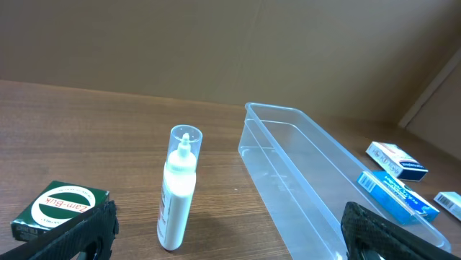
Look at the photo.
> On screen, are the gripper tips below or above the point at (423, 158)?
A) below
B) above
A
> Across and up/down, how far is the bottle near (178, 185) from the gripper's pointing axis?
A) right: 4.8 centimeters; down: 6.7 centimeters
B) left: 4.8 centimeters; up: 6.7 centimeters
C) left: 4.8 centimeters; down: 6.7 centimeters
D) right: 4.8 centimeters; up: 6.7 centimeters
C
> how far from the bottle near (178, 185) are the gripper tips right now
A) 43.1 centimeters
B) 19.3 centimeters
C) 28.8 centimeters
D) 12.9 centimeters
D
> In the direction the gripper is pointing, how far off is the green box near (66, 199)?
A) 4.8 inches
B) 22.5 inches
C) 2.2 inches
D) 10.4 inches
A
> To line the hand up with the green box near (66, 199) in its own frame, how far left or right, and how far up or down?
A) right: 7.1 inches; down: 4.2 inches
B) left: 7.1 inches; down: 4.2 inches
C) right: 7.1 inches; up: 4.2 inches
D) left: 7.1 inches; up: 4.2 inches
B
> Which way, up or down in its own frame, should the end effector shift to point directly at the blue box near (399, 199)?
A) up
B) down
B
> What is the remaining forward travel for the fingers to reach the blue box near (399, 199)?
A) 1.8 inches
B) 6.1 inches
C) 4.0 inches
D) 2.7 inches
B
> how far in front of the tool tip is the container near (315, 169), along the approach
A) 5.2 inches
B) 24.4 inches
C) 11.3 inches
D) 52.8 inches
C
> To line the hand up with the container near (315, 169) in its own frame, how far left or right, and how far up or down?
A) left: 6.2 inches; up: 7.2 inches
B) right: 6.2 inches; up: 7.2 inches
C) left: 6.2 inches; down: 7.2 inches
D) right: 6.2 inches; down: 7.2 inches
D
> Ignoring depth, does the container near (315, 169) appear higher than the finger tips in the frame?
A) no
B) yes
B
